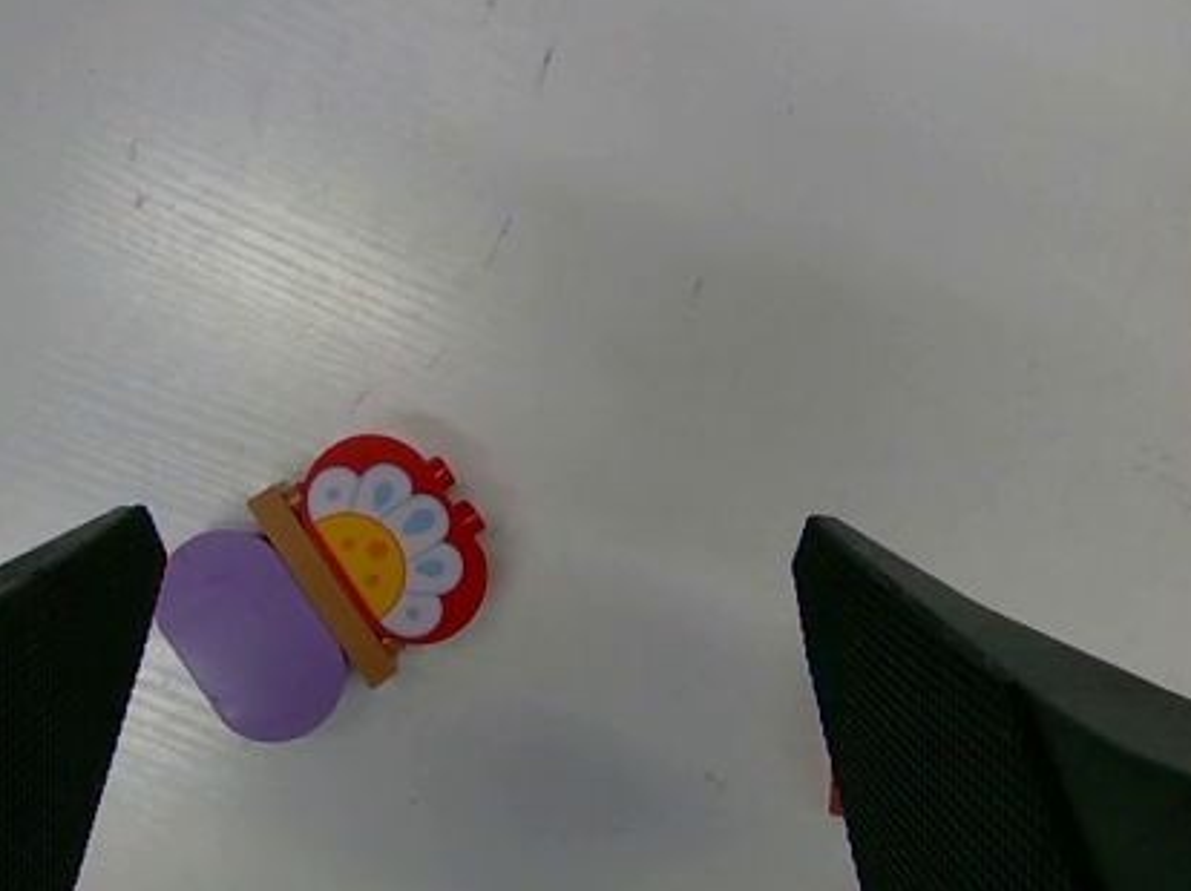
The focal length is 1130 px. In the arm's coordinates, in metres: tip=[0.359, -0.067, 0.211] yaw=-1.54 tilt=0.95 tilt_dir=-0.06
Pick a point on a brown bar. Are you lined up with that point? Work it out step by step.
Brown bar: at (274, 513)
Where the gripper would land if lowered straight down: (428, 500)
Offset right in the image ~ -0.043 m
Offset up in the image ~ -0.004 m
Image right, in the arm's axes = (cos(yaw), sin(yaw)) = (cos(-1.54), sin(-1.54)) = (0.031, -1.000)
Image up, in the arm's axes = (-sin(yaw), cos(yaw)) = (1.000, 0.031)
Move = offset right * image right + offset up * image up = -0.043 * (0.031, -1.000) + (-0.004) * (1.000, 0.031) = (-0.005, 0.043) m
Goal = tip + move = (0.359, -0.067) + (-0.005, 0.043) = (0.354, -0.024) m
Distance to move = sqrt((-0.005)**2 + 0.043**2) = 0.043 m
Lined up (within 0.02 m)? 0.043 >= 0.02, so no
